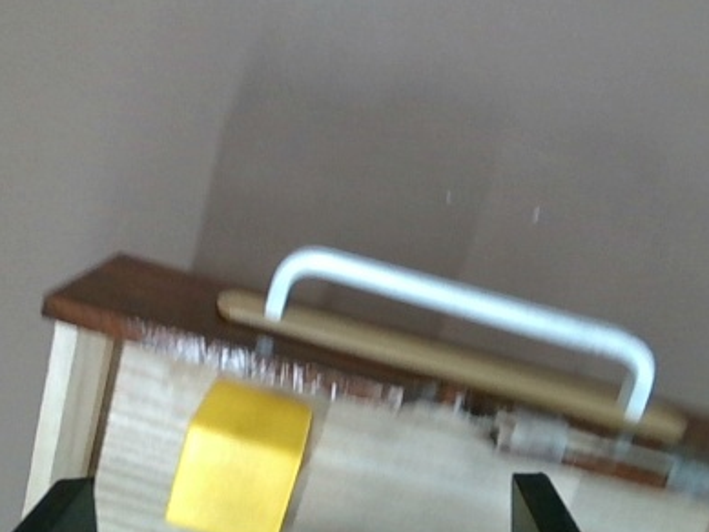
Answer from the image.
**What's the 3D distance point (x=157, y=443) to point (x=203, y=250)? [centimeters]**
14 centimeters

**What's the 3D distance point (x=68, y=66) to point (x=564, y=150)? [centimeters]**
31 centimeters

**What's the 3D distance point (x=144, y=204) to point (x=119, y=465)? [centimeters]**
16 centimeters

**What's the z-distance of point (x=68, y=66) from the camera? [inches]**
17 inches

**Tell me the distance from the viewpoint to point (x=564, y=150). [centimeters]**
42 centimeters

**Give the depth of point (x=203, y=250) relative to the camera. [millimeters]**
450 millimeters

